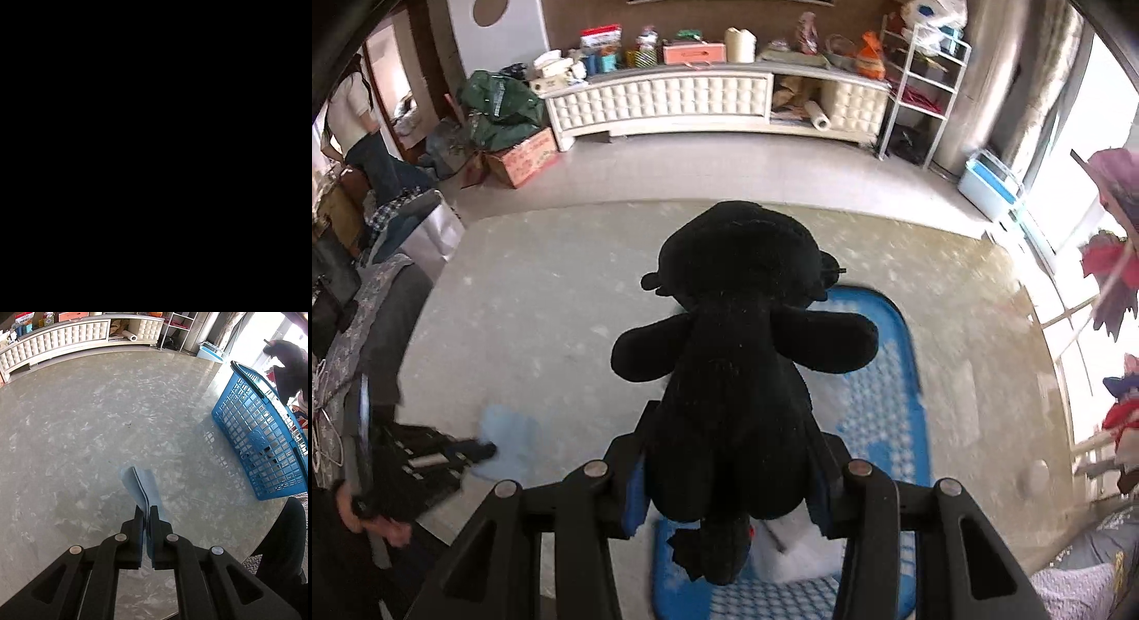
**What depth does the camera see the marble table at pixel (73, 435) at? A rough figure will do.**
About 19 centimeters

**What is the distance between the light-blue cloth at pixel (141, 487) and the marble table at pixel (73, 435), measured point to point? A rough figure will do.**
About 15 centimeters

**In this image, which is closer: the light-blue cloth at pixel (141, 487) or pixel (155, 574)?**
The light-blue cloth at pixel (141, 487)

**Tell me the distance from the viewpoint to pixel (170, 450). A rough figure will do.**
About 23 centimeters

